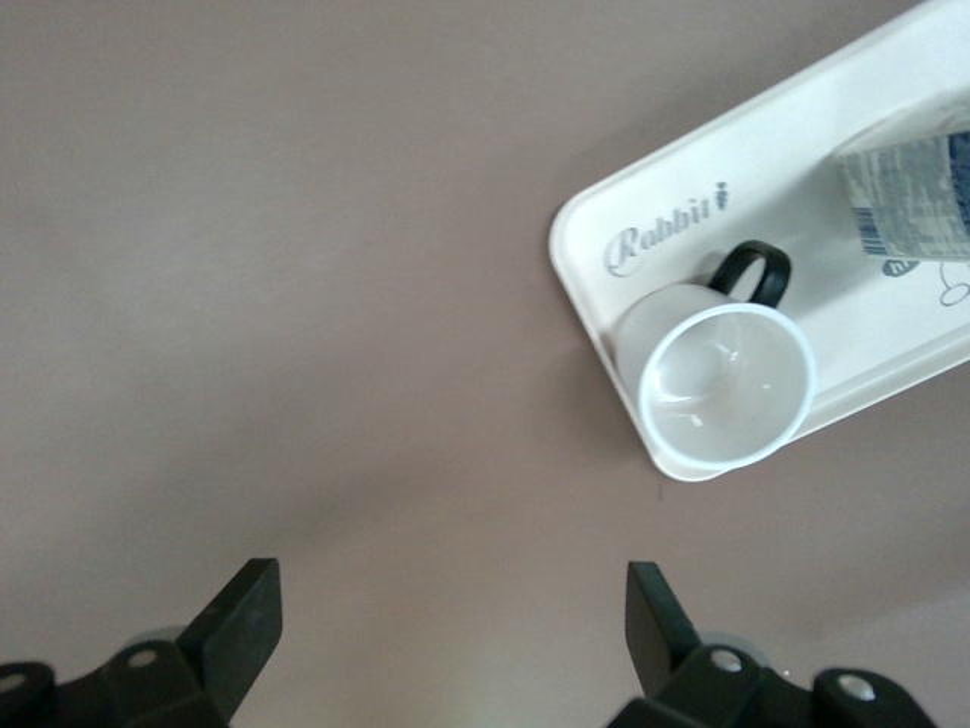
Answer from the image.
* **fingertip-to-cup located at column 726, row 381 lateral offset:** 17.3 centimetres right
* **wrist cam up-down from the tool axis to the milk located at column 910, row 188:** 14.3 centimetres up
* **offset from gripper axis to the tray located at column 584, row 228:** 7.0 centimetres right and 13.3 centimetres up
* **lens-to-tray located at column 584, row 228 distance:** 37.1 centimetres
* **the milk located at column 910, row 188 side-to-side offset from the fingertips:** 22.6 centimetres right
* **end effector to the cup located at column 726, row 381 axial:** 24.3 centimetres
